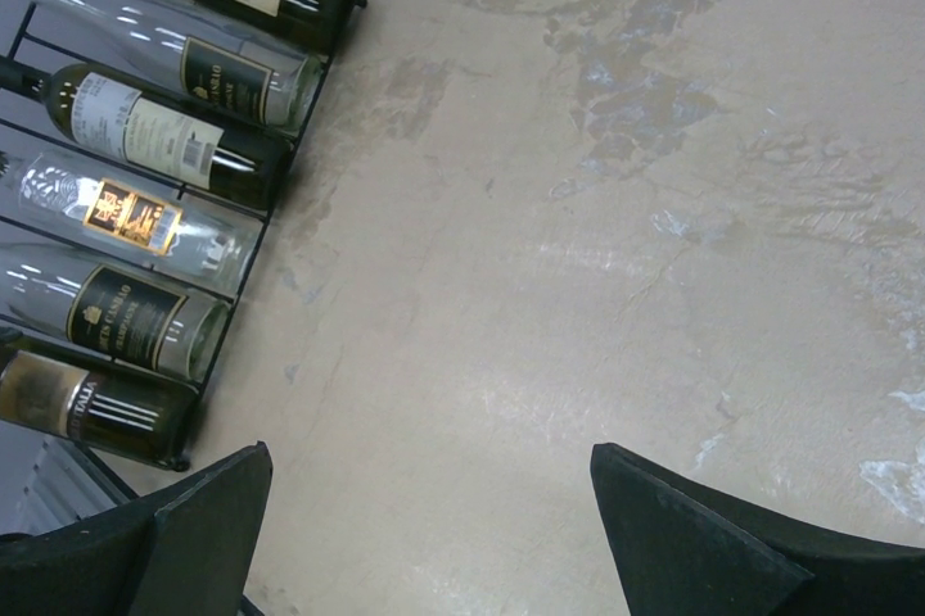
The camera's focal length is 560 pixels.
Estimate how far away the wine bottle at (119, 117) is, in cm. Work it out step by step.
Real size ≈ 7.6 cm
Edge pixels: (106, 156), (134, 77)
Size in pixels = √((134 - 106)² + (156 - 77)²) = 84 px
Distance = focal length · real size / size in pixels = 560 · 7.6 / 84 = 50.7 cm
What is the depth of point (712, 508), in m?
0.091
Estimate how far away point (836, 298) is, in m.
0.279
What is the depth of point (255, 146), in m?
0.511
